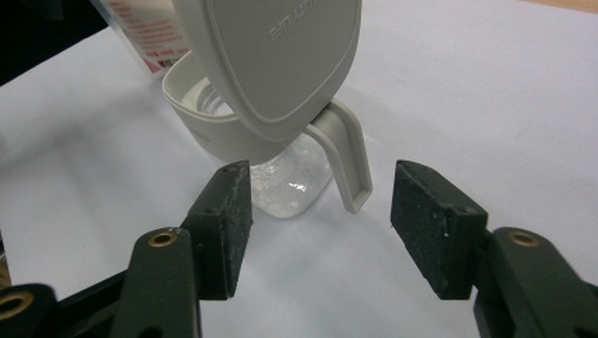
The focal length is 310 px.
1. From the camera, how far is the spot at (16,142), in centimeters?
36.6 centimeters.
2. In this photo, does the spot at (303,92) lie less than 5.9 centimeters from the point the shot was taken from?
No.
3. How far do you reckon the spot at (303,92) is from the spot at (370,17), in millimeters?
272 millimeters.
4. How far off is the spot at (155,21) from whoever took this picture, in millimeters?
298 millimeters.
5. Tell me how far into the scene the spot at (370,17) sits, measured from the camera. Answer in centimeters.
34.4 centimeters.
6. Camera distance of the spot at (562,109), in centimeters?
21.7 centimeters.
